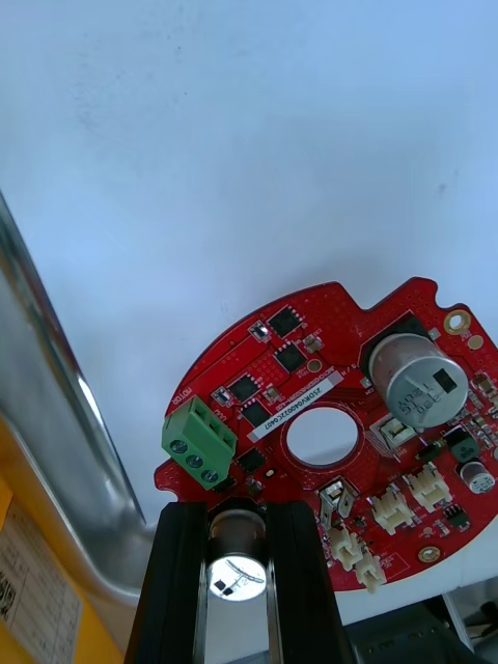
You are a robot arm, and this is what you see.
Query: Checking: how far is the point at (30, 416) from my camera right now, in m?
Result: I'd estimate 0.138 m.
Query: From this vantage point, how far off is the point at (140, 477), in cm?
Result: 17.0 cm from the camera.
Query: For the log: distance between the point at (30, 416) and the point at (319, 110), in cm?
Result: Roughly 13.7 cm in a straight line.
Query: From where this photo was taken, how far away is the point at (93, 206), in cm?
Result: It's 12.5 cm away.
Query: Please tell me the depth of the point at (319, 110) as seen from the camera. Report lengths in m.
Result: 0.125 m or so.
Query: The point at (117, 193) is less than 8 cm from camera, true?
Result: no
